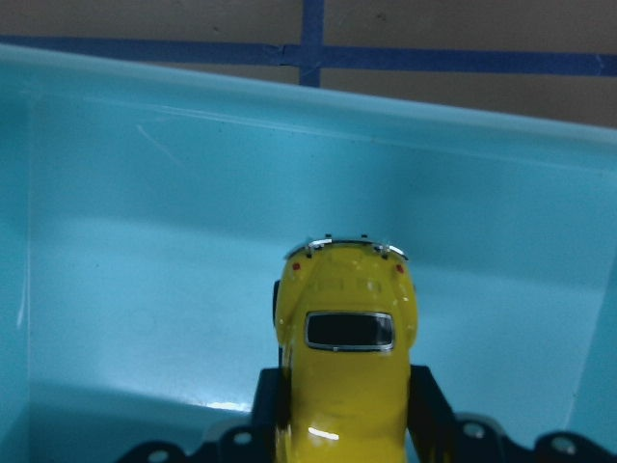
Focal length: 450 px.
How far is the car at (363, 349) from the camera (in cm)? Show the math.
Actual size ≈ 4.2 cm
Endpoints: (280, 349), (409, 349)
Size in pixels = 409 − 280 = 129 px
Distance from the camera = focal length × actual size / size in pixels = 450 × 4.2 / 129 = 14.7 cm
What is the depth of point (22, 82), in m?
0.20
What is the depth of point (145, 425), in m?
0.25
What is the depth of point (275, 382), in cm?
14.4
